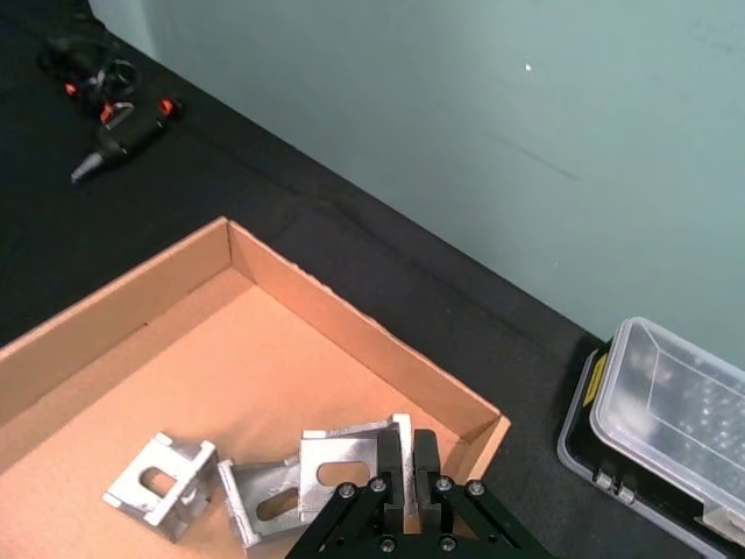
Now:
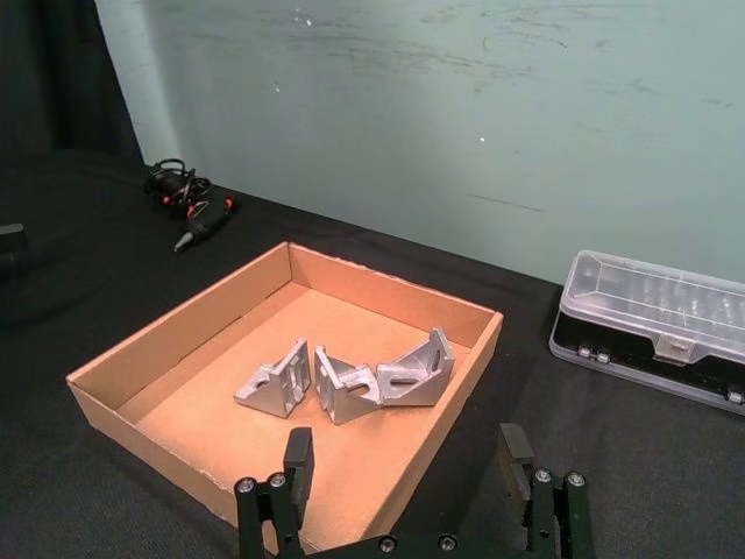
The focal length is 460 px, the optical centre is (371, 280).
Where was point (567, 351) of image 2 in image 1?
[580, 467]
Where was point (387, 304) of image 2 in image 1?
[353, 343]
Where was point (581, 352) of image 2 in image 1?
[600, 479]
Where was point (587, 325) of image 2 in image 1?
[620, 456]
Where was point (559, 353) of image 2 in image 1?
[568, 464]
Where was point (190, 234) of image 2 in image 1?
[98, 157]
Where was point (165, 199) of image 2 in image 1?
[69, 88]
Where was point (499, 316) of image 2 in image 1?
[506, 423]
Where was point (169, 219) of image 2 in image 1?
[79, 114]
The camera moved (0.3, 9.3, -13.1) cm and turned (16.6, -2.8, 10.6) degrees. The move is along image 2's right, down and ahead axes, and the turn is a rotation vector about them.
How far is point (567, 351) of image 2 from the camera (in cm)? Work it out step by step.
In image 1: (580, 467)
Lens distortion: small
Without the rotation = (580, 467) rotated by (-16.6, 2.8, -10.6) degrees = (699, 599)
Parallax in y = 599 - 351 = 248 px
Pixels from centre = 599 - 280 = 319 px
Depth = (focal length × move down - pixels from centre × move ahead) / parallax = (460 × 9.3 - 319 × (-13.1)) / 248 = (4278 - (-4178.9)) / 248 = 8456.9 / 248 = 34.1 cm
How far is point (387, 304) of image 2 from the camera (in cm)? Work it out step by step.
In image 1: (353, 343)
Lens distortion: small
Without the rotation = (353, 343) rotated by (-16.6, 2.8, -10.6) degrees = (401, 488)
Parallax in y = 488 - 304 = 184 px
Pixels from centre = 488 - 280 = 208 px
Depth = (focal length × move down - pixels from centre × move ahead) / parallax = (460 × 9.3 - 208 × (-13.1)) / 184 = (4278 - (-2724.8)) / 184 = 7002.8 / 184 = 38.1 cm
